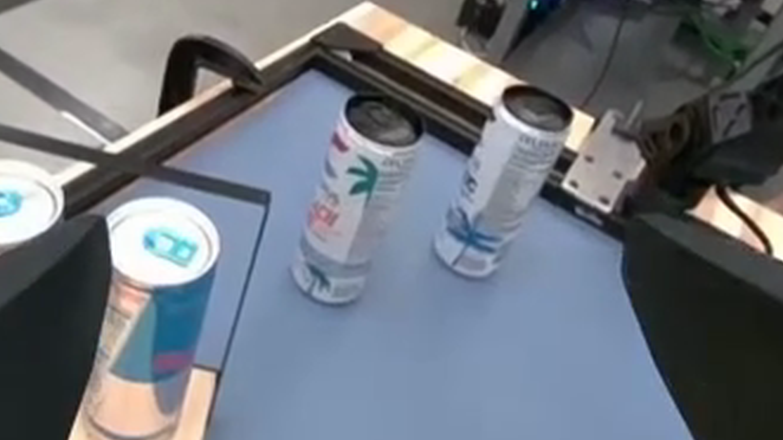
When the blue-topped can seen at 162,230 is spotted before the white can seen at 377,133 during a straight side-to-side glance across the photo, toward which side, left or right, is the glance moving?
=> Right
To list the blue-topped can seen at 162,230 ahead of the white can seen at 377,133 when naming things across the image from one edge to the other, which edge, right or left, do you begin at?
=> Left
